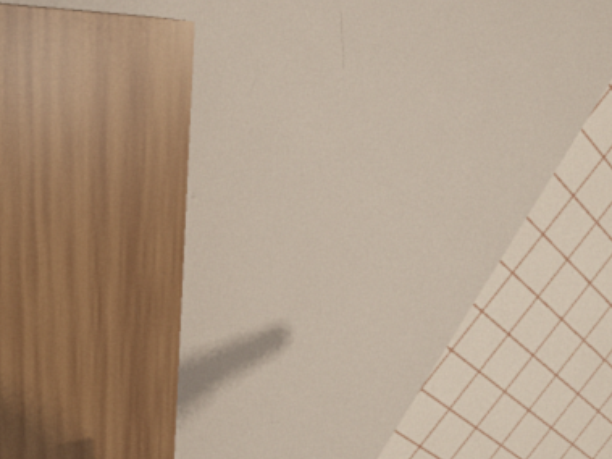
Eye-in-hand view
What distance is the block seen at (36, 238) from the robot's fingertips? (Unit: cm) About 6.6 cm from the block seen at (36, 238).
Quick one: depth of the surface at (128, 327)? (Unit: cm) Roughly 11.4 cm from the viewpoint.
Tell me the horizontal and vertical moves to align the end effector with the surface at (128, 327). (Unit: cm) 3.7 cm to the left and 2.3 cm up, then it's aligned.
